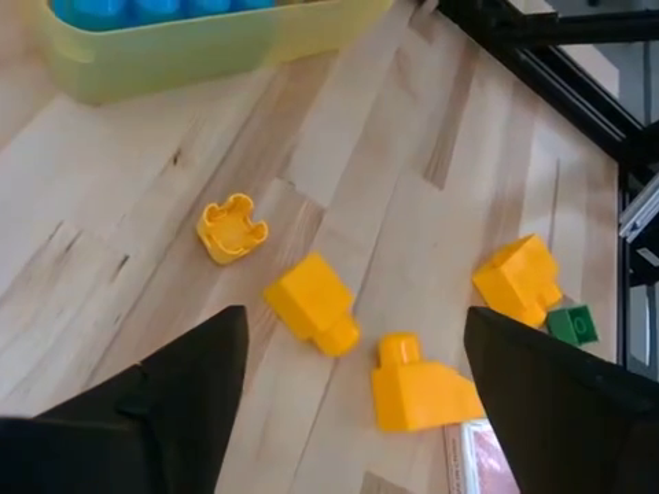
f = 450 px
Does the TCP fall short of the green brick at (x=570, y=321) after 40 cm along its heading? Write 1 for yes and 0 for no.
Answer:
0
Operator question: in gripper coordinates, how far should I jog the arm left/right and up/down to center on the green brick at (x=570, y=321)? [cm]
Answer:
right: 19.7, then down: 12.6
